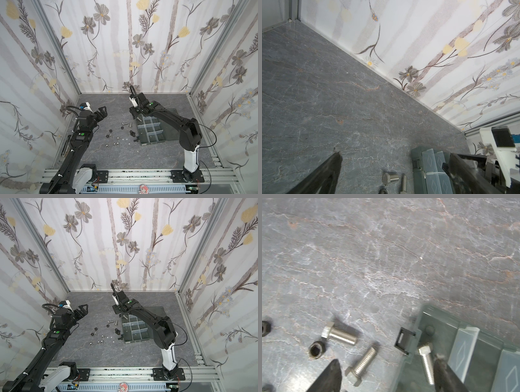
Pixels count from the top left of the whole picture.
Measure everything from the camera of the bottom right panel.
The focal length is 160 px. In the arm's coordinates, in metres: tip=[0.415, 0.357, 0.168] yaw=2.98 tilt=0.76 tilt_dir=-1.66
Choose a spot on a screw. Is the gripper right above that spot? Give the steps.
Screw: pixel (427, 364)
Going straight down, the gripper lands at: (390, 347)
Error right in the picture ≈ 0.048 m
Error up in the picture ≈ -0.019 m
Picture right, in the arm's axes = (cos(yaw), sin(yaw)) = (cos(2.98), sin(2.98)) = (-0.987, 0.161)
Picture up, in the arm's axes = (-sin(yaw), cos(yaw)) = (-0.161, -0.987)
Move = error right × picture right + error up × picture up = 0.048 × (-0.987, 0.161) + (-0.019) × (-0.161, -0.987) = (-0.044, 0.026) m
Target = tip + move = (0.415, 0.357) + (-0.044, 0.026) = (0.371, 0.383) m
Length of the move = √((-0.044)² + 0.026²) = 0.051 m
Lined up (within 0.02 m)? 0.051 ≥ 0.02, so no
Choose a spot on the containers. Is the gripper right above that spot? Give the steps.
Containers: pixel (467, 350)
Going straight down, the gripper lands at: (390, 347)
Error right in the picture ≈ 0.088 m
Error up in the picture ≈ 0.003 m
Picture right, in the arm's axes = (cos(yaw), sin(yaw)) = (cos(2.98), sin(2.98)) = (-0.987, 0.161)
Picture up, in the arm's axes = (-sin(yaw), cos(yaw)) = (-0.161, -0.987)
Move = error right × picture right + error up × picture up = 0.088 × (-0.987, 0.161) + 0.003 × (-0.161, -0.987) = (-0.087, 0.011) m
Target = tip + move = (0.415, 0.357) + (-0.087, 0.011) = (0.328, 0.368) m
Length of the move = √((-0.087)² + 0.011²) = 0.088 m
Lined up (within 0.02 m)? 0.088 ≥ 0.02, so no
